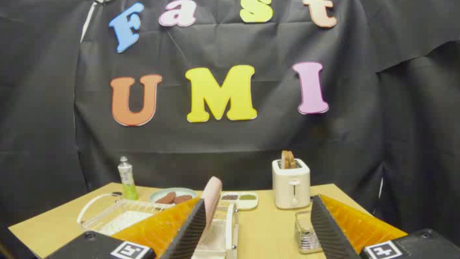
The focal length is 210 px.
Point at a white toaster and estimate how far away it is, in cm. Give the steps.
Position in the image: (291, 182)
Endpoints: (272, 184), (309, 182)
Size in pixels = sqrt((309 - 272)^2 + (184 - 182)^2) = 37 px
Physical size ≈ 12.6 cm
Depth = focal length * physical size / size in pixels = 210 * 12.6 / 37 = 71.5 cm
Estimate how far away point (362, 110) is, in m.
1.047
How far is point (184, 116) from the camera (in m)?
1.004
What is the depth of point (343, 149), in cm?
104.5
